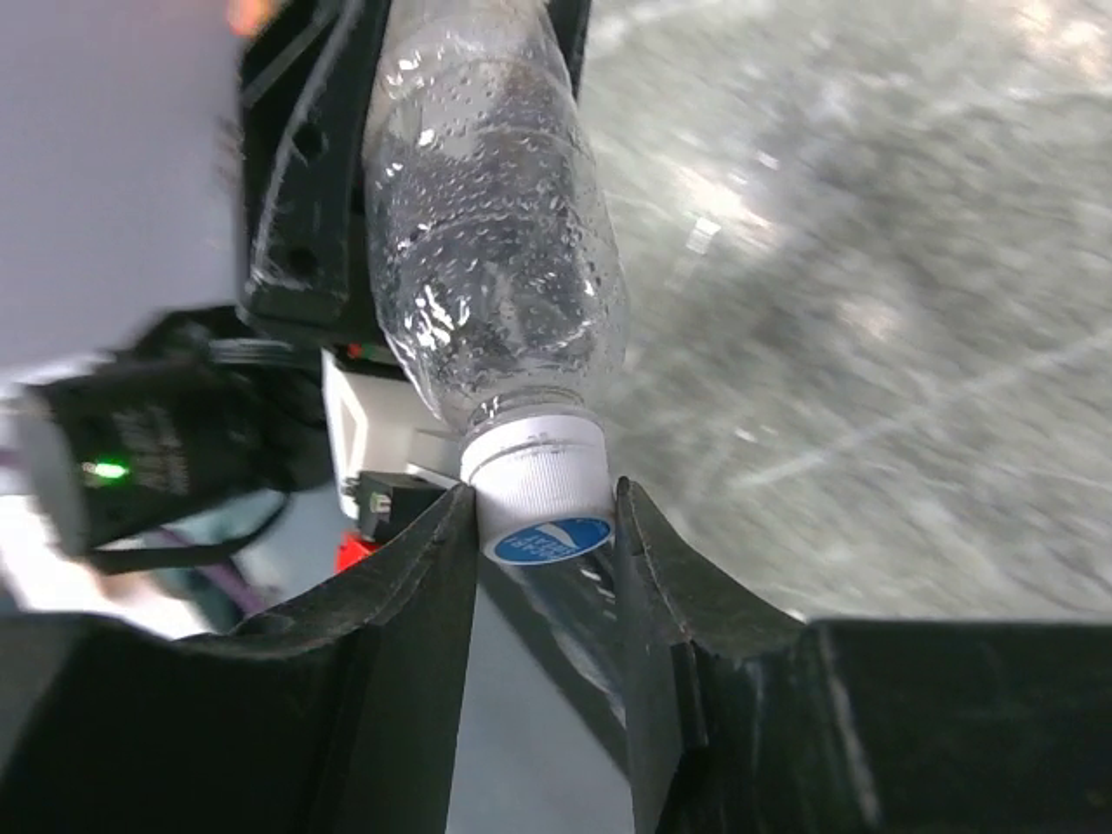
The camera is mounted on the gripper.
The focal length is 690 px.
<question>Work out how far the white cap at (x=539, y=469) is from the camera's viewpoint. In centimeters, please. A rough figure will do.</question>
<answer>13 cm or so.</answer>
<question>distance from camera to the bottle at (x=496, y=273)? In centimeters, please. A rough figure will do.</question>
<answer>I'd say 14 cm.</answer>
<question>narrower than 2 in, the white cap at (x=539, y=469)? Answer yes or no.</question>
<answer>Yes</answer>
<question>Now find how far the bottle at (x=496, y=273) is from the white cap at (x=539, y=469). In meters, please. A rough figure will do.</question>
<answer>About 0.04 m.</answer>
